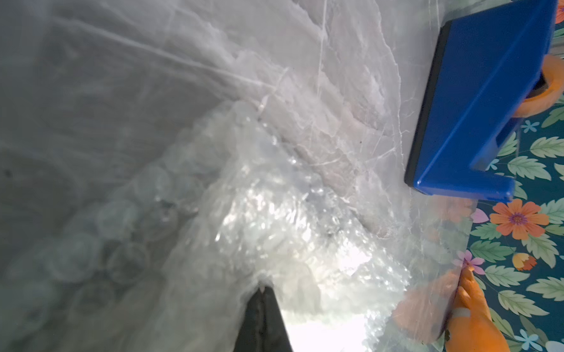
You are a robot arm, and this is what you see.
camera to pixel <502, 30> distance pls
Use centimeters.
18.7 centimeters
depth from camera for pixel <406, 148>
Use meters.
0.202 meters
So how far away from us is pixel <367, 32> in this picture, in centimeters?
13.6 centimeters
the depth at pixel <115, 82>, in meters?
0.059 meters
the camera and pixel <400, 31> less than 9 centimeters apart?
no
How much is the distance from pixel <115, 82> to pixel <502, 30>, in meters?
0.278 meters
